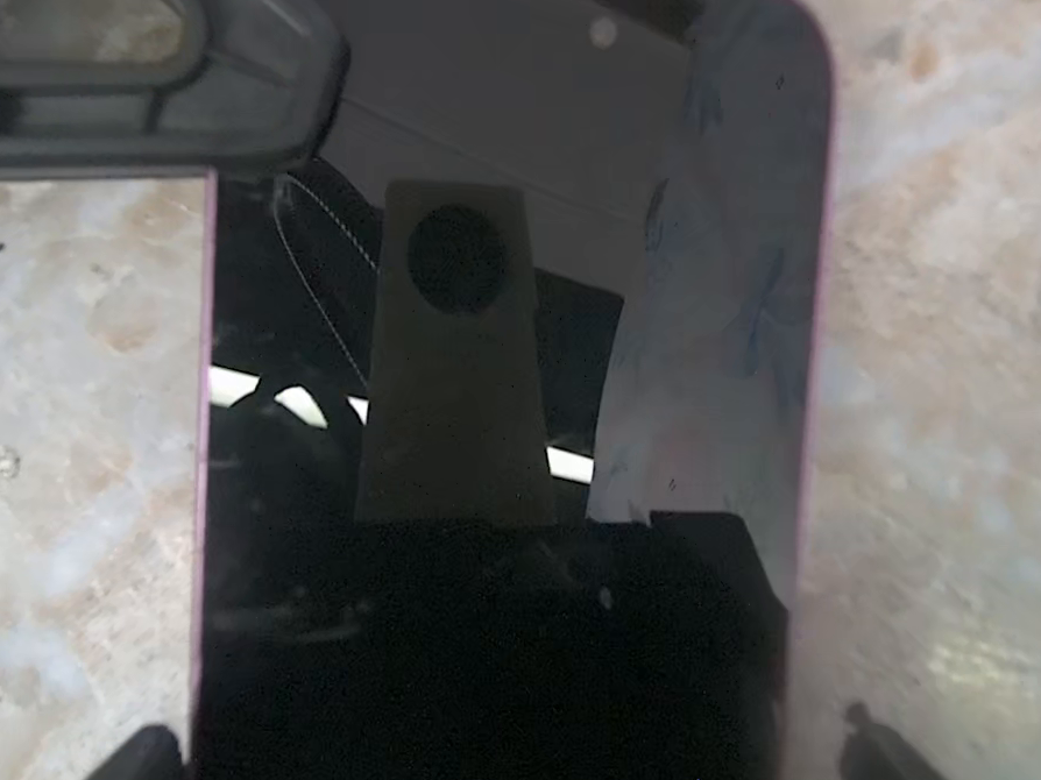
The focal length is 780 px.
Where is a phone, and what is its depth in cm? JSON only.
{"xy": [521, 639], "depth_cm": 9.8}
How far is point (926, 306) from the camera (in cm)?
10.2
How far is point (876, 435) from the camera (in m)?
0.103
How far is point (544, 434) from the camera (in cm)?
9.8
